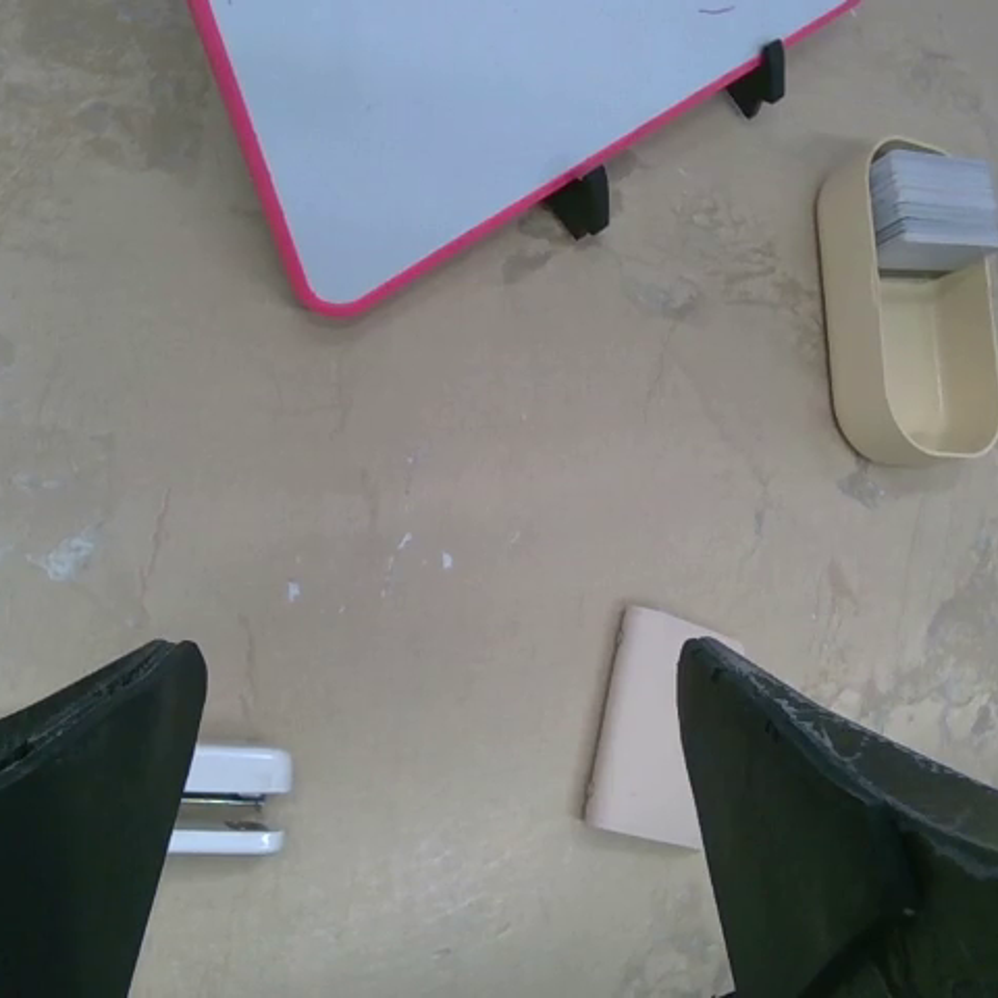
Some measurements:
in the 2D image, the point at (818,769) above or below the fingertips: below
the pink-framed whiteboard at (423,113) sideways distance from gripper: 16 millimeters left
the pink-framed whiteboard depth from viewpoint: 358 millimeters
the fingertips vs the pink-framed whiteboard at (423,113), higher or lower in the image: lower
